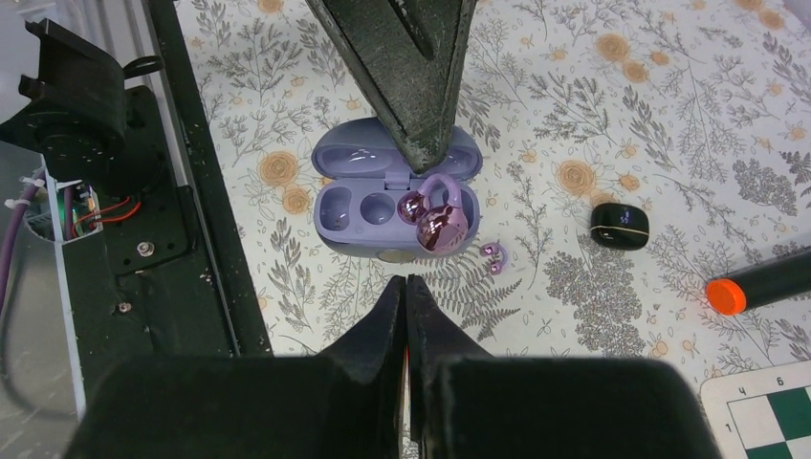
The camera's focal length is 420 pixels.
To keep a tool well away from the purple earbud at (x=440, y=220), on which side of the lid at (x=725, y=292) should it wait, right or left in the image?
right
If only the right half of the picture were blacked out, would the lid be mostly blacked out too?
yes
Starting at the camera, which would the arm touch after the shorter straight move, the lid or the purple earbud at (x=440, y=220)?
the purple earbud
